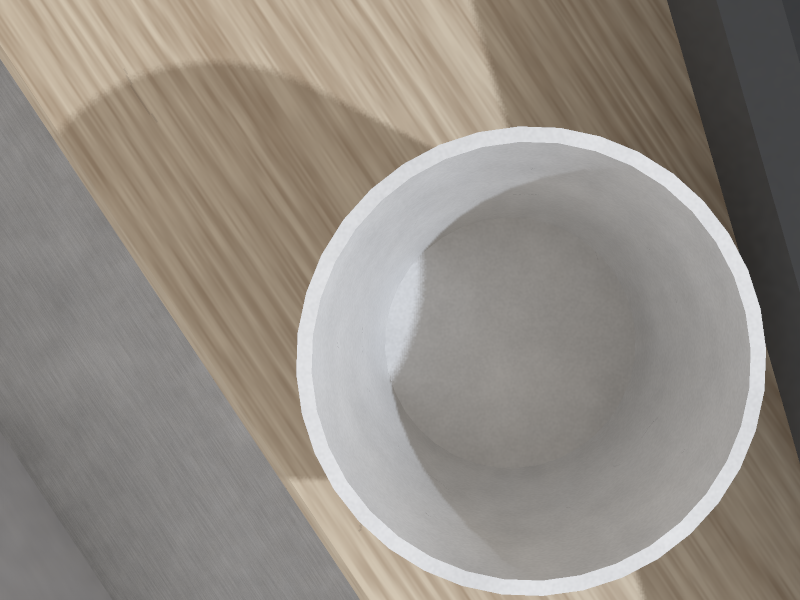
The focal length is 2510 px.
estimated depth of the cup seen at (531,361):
0.583 m.
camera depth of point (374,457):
0.524 m.
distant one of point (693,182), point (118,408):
Point (118,408).
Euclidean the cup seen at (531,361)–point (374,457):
0.071 m.
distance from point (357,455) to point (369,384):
0.045 m.
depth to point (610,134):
0.586 m.
